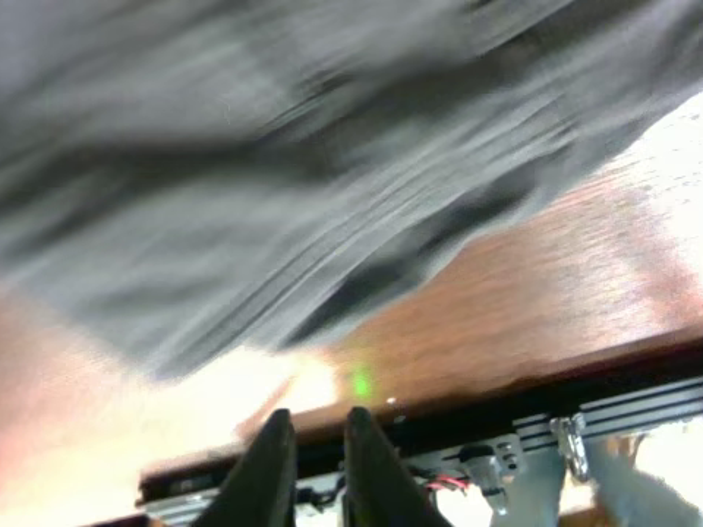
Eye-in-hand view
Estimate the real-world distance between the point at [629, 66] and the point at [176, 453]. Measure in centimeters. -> 36.1 cm.
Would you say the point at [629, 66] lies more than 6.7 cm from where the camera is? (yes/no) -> Yes.
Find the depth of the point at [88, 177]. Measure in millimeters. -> 141 mm.
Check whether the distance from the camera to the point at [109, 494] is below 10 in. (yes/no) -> No.
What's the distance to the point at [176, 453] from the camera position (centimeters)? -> 35.1 cm.
